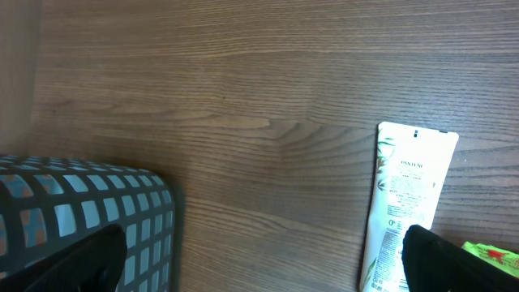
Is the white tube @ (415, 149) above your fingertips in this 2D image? yes
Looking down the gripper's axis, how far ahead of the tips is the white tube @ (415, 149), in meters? 0.179 meters
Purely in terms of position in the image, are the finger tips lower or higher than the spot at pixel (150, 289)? higher
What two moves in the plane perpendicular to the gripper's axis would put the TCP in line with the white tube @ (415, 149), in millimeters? right: 165 millimeters, down: 53 millimeters
